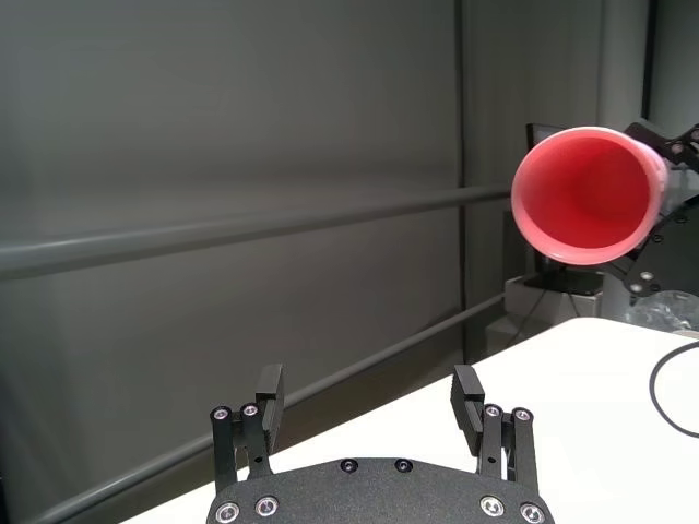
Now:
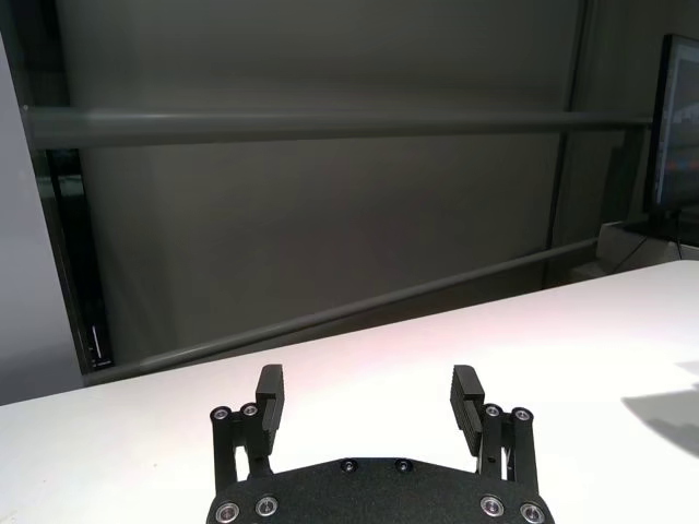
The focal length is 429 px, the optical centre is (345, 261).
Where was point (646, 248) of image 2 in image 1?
[545, 300]
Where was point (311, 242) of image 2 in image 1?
[234, 339]
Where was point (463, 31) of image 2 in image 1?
[360, 123]
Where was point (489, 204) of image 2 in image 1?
[405, 275]
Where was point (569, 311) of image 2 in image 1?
[490, 389]
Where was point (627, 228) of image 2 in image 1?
[527, 283]
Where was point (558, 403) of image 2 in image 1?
hidden
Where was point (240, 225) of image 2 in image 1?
[156, 332]
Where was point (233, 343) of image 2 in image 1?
[156, 469]
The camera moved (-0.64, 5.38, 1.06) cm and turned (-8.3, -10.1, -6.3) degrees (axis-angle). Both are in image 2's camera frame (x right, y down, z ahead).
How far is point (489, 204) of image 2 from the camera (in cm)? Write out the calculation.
Same point in image 1: (405, 275)
Lens distortion: small
Corrected for the turn = (405, 275) rotated by (8.3, 10.1, 6.3) degrees = (487, 223)
Shift in y = 223 - 204 = 19 px
Pixels from centre = 223 - 261 = -38 px
Depth = (focal length * move down - pixels from centre * move ahead) / shift = (429 * 5.38 - (-38) * 1.06) / 19 = (2308.02 - (-40.28)) / 19 = 2348.3 / 19 = 123.6 cm
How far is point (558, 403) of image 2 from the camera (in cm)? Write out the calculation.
Same point in image 1: hidden, so can't triangulate
Estimated depth: about 37.3 cm
